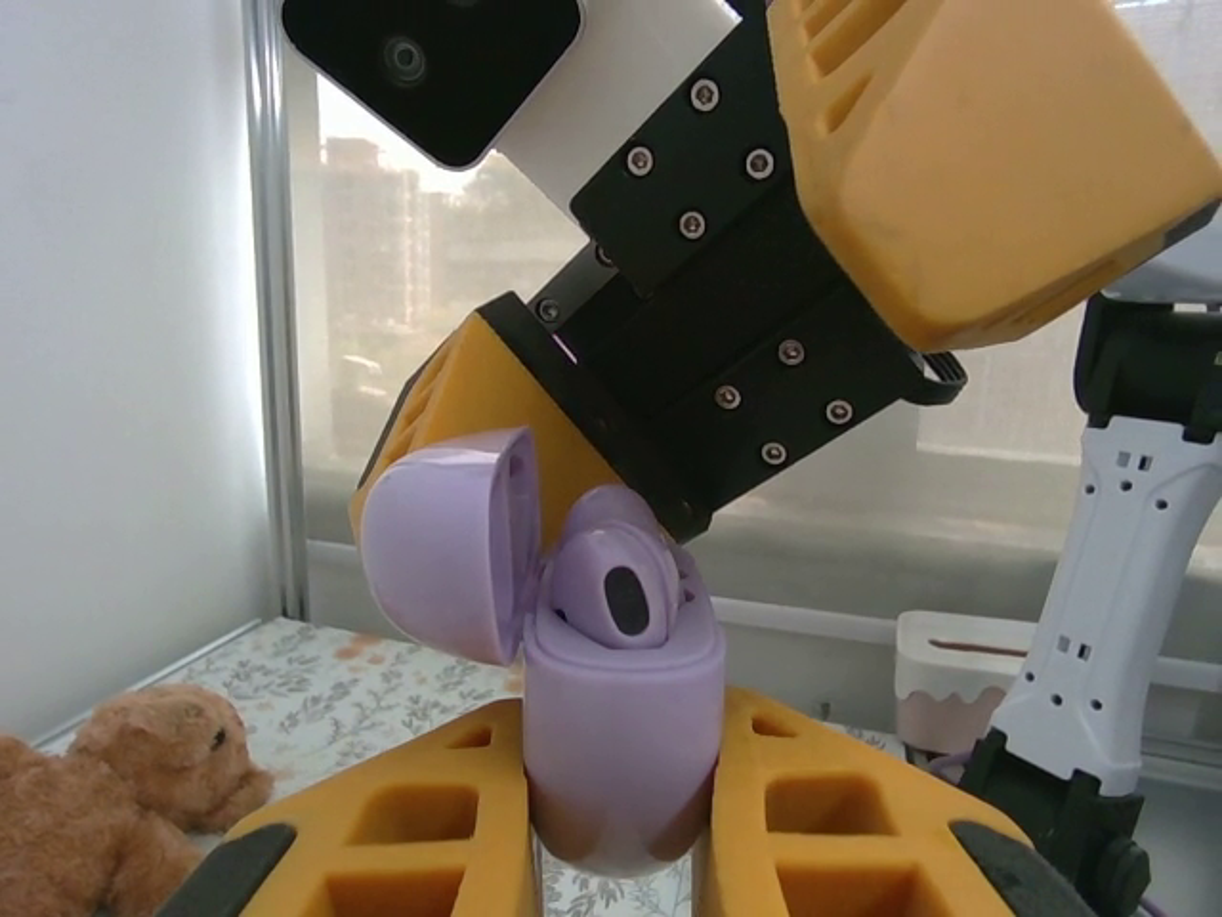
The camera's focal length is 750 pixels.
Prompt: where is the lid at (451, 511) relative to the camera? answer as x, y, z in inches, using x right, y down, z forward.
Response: (-0.6, 0.2, 2.8)

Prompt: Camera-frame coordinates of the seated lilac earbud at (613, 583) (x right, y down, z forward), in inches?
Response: (0.0, 0.5, 2.8)

